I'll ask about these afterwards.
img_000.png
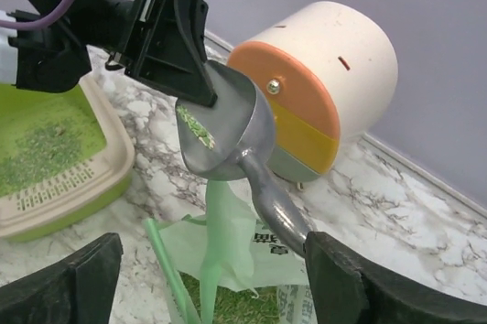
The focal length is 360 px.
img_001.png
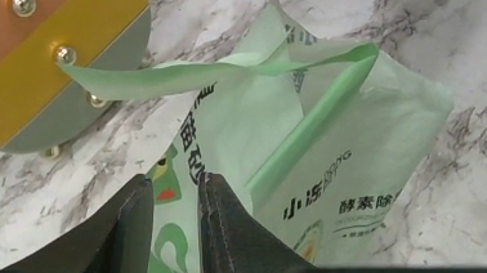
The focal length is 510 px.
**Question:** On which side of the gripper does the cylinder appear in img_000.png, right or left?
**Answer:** right

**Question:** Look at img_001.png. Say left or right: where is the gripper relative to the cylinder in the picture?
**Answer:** right

